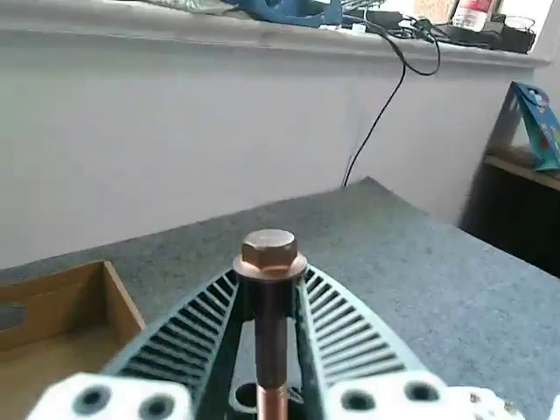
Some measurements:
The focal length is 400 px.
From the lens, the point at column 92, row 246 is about 45.3 centimeters away.
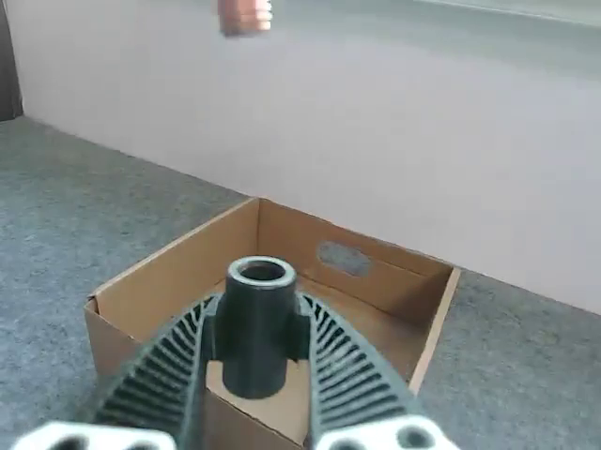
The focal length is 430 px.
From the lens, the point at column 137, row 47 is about 50.5 centimeters away.
